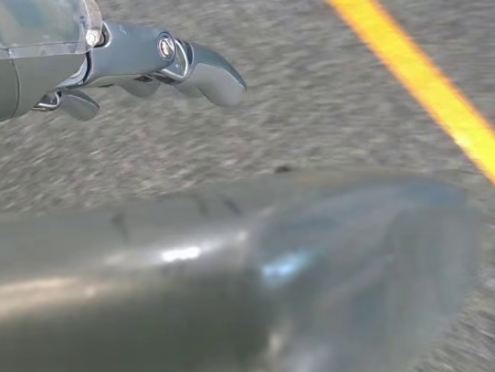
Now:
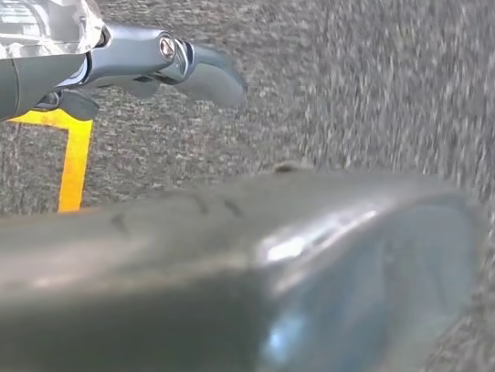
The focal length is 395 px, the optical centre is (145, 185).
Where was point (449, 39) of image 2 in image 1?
out of view
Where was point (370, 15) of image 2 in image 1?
out of view
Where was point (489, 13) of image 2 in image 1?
out of view
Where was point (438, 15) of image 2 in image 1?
out of view
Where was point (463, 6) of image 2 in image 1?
out of view
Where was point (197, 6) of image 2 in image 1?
out of view
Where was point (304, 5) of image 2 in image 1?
out of view
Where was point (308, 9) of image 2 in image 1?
out of view
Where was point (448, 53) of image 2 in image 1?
out of view
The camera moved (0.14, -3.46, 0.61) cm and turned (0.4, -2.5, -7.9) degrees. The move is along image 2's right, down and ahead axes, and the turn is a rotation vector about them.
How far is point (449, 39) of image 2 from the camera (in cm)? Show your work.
Match in image 1: out of view, so can't triangulate
Depth by eye ≈ 20.0 cm
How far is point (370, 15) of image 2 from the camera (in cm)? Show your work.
Match in image 1: out of view, so can't triangulate
Depth by eye ≈ 21.0 cm
